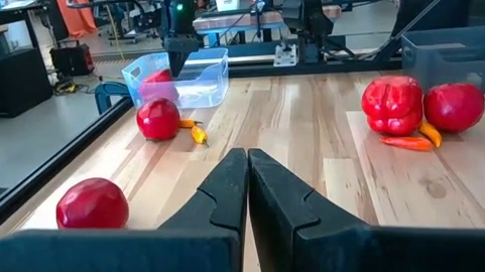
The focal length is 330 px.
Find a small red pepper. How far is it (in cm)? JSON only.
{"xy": [392, 96], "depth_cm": 41.5}
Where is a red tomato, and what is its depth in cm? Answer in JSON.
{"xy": [92, 208], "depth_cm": 30.2}
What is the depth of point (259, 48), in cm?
156.5
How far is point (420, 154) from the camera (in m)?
0.396
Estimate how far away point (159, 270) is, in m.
0.036
